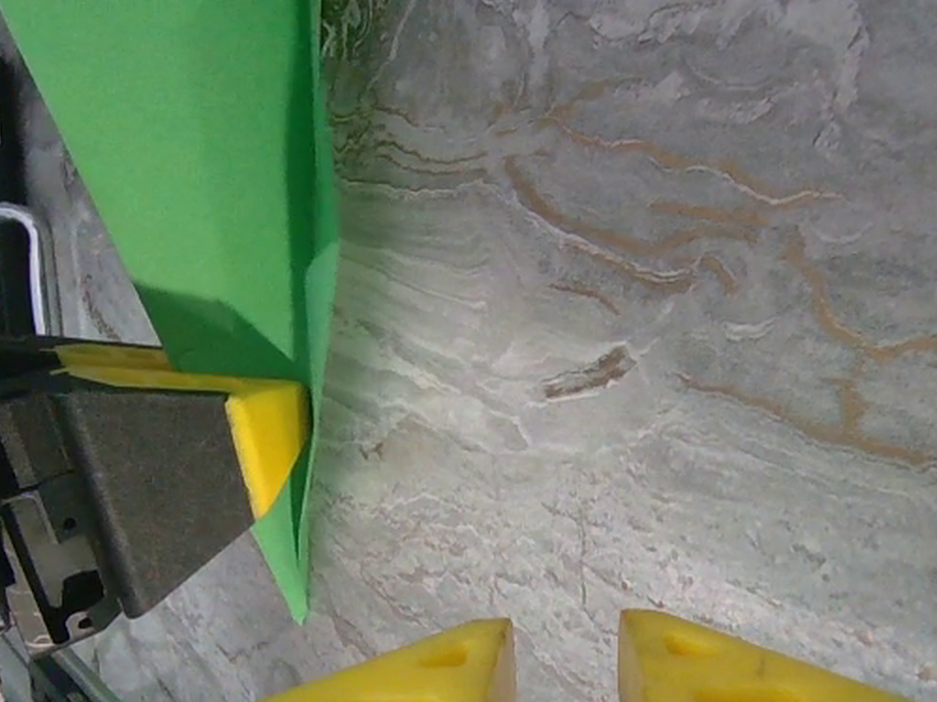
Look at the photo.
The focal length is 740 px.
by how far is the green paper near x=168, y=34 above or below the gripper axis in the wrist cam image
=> Up by 7 centimetres
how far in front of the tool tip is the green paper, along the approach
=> Approximately 11 centimetres
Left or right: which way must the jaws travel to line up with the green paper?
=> Left
